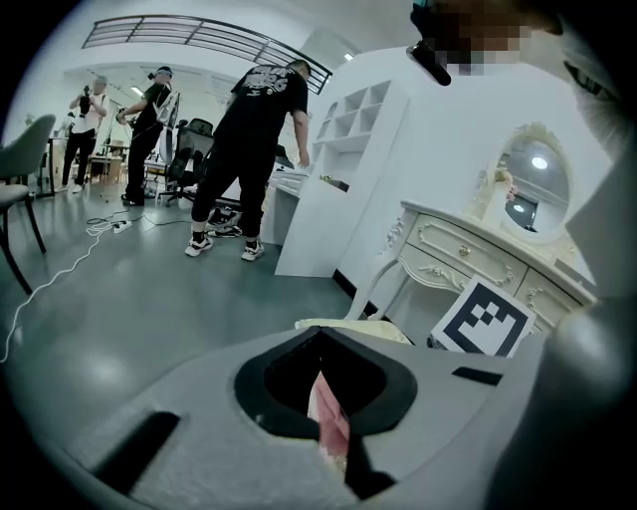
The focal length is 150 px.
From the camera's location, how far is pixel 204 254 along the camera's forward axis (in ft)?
3.12

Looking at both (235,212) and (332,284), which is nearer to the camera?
(332,284)

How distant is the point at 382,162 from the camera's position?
1069 mm

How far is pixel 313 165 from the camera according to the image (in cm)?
165.3

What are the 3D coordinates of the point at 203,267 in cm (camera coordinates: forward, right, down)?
(83.0, -73.8, 9.8)

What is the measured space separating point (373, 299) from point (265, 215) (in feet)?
4.27

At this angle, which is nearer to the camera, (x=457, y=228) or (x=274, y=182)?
(x=457, y=228)

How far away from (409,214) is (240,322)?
2.839 ft

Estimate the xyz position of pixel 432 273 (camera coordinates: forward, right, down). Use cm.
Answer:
(41.4, 37.0, 6.8)

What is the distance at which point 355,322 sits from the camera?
0.29 m

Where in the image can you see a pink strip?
[322, 398]

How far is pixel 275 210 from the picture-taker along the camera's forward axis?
1451 millimetres

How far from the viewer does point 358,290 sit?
25.71 inches

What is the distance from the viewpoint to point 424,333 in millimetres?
730

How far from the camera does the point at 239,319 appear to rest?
63.4cm

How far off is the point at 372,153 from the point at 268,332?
4.451ft

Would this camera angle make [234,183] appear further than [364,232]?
Yes

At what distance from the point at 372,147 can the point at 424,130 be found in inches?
17.47
